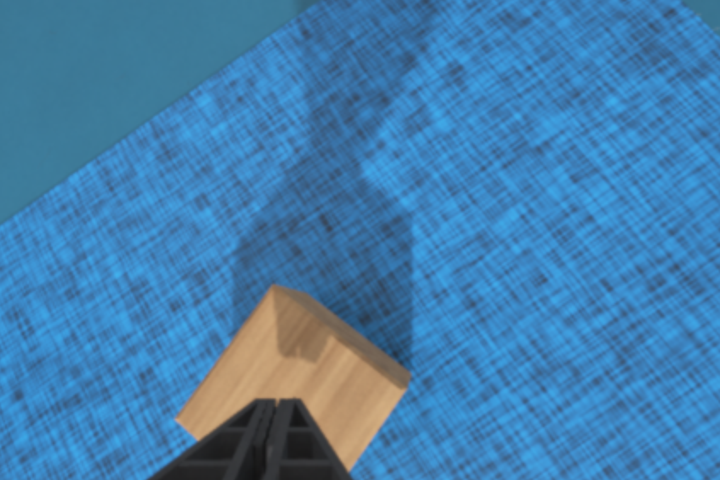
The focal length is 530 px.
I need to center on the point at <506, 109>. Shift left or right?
Right
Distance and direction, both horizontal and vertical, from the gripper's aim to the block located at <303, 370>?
Right: 5 mm, up: 8 mm
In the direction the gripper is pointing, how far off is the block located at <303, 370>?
Around 22 mm
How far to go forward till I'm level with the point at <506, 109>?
Around 84 mm
